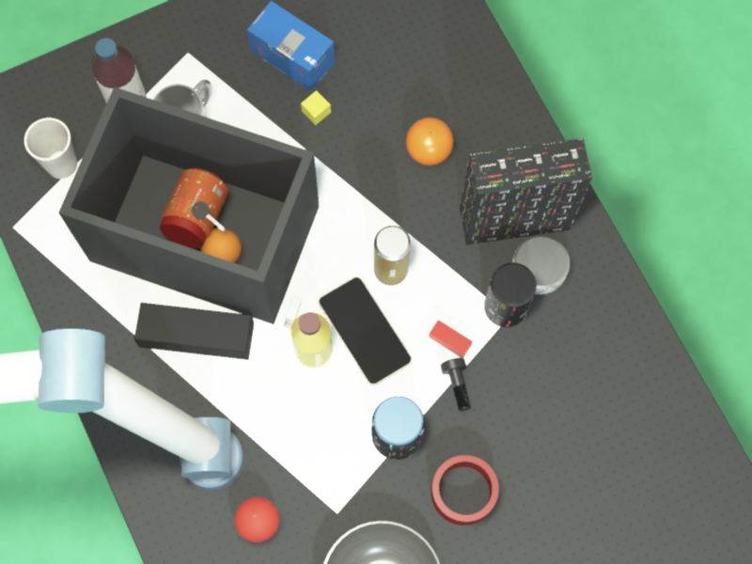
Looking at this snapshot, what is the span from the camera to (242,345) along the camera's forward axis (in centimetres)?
198.2

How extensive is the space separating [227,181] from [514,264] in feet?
1.55

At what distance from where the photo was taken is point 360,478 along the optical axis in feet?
6.48

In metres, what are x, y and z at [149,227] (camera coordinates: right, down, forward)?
(-0.347, -0.084, 2.084)

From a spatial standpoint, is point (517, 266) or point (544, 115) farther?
point (544, 115)

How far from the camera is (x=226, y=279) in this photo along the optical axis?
1887mm

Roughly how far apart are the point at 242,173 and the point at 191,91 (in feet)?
0.49

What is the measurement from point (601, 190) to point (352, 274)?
44.07 inches

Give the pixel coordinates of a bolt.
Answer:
[457, 381]

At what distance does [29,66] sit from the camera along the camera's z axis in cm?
216.5

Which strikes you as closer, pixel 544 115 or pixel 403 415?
pixel 403 415

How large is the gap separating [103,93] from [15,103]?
17.2 centimetres

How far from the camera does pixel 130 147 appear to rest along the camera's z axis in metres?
2.04

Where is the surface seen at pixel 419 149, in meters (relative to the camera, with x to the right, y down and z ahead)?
(0.067, -0.201, 2.067)

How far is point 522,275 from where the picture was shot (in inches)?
76.38

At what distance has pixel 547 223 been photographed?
2040 mm

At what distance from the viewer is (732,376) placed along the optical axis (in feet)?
9.54

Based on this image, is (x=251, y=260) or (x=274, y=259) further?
(x=251, y=260)
